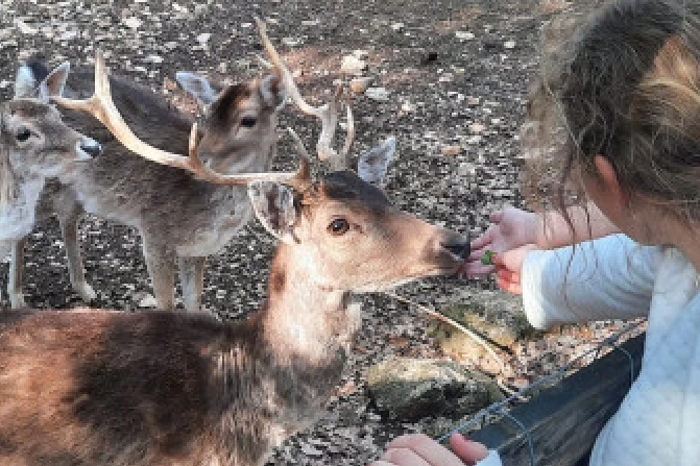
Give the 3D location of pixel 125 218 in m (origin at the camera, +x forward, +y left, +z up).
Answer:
(5.46, 1.25, 0.08)

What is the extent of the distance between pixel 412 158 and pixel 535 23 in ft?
8.72

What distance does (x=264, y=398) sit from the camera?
11.4 ft

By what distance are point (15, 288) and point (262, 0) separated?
4.44 metres

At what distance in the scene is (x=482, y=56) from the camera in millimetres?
8128

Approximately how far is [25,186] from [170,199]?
0.77 meters

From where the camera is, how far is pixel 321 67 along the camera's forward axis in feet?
25.8

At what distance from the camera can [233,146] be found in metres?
5.43

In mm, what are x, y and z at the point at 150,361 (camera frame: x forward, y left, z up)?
(3336, 677, -436)

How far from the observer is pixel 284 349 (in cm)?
358

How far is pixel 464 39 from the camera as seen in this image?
8.42 meters

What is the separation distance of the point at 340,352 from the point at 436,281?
2.01 m

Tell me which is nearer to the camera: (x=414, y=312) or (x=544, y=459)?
(x=544, y=459)

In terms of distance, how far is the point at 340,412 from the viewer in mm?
4648

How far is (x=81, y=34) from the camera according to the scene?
7.99 meters

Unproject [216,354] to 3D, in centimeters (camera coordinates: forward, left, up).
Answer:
(346, 47, -43)

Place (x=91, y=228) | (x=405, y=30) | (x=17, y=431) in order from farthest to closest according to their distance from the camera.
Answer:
(x=405, y=30) > (x=91, y=228) > (x=17, y=431)

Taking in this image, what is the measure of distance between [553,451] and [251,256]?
3.89 metres

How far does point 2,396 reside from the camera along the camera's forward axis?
10.3 feet

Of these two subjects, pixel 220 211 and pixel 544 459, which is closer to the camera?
pixel 544 459

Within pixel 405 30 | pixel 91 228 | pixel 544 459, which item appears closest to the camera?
pixel 544 459

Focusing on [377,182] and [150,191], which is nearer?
[377,182]

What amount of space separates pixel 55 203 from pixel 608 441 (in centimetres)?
413
